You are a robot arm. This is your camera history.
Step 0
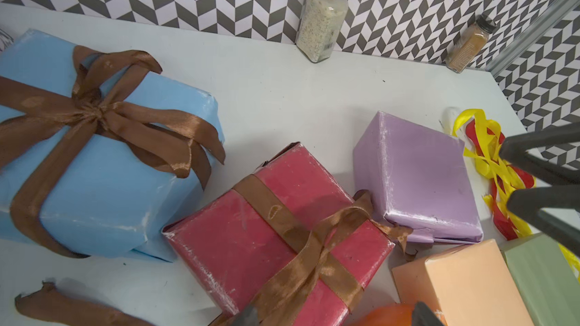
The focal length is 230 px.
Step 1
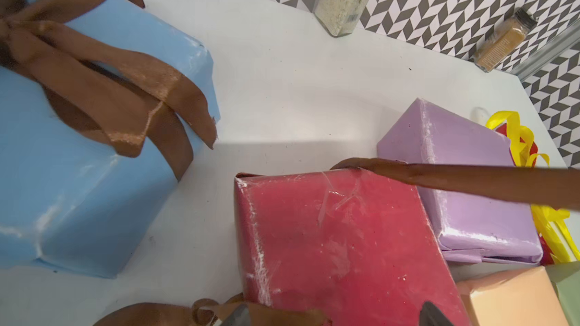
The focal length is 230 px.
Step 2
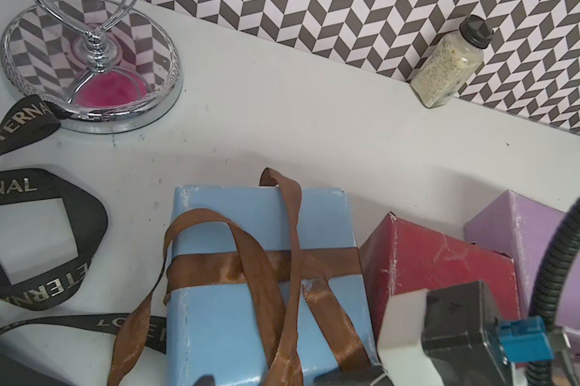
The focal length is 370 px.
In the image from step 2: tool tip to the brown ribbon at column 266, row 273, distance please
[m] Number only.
0.16
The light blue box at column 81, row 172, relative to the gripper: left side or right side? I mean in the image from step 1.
left
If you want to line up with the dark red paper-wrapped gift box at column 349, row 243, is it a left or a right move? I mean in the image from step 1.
right
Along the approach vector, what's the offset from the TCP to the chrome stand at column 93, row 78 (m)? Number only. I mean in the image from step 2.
0.29
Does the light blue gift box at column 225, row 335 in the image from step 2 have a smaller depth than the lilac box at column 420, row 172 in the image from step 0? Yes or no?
yes
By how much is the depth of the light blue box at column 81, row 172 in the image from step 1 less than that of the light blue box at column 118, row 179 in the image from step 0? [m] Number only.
0.06
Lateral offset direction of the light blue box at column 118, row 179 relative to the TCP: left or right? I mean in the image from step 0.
left
